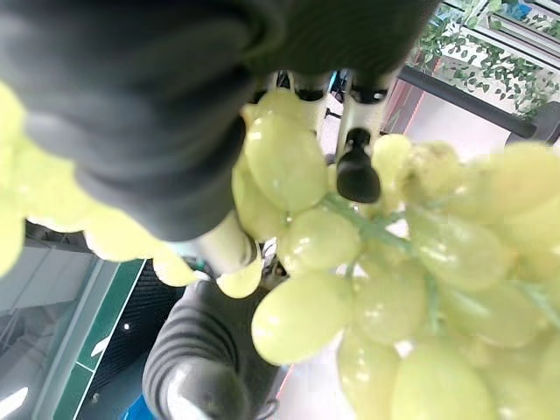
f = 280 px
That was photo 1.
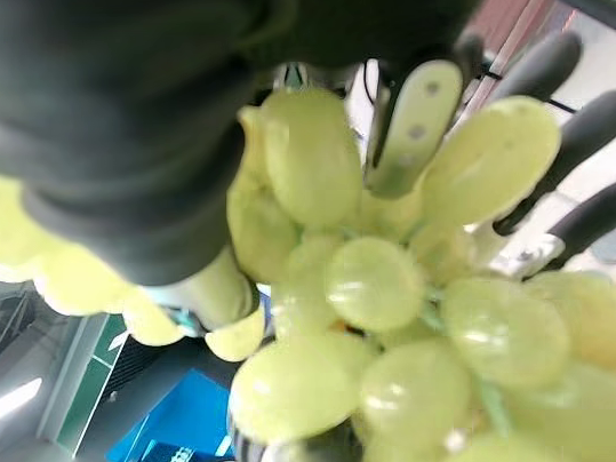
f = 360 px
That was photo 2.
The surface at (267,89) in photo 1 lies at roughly 11.0 cm from the camera.
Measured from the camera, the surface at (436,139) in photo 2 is 8.8 cm away.
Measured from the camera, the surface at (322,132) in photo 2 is 8.8 cm away.
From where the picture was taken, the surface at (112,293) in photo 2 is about 9.5 cm away.
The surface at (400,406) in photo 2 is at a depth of 8.2 cm.
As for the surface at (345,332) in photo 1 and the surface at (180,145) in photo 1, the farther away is the surface at (345,332) in photo 1.
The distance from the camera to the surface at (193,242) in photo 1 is 7.4 cm.
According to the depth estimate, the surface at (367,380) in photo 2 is 8.6 cm from the camera.
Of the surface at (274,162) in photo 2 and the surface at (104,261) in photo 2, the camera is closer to the surface at (104,261) in photo 2.
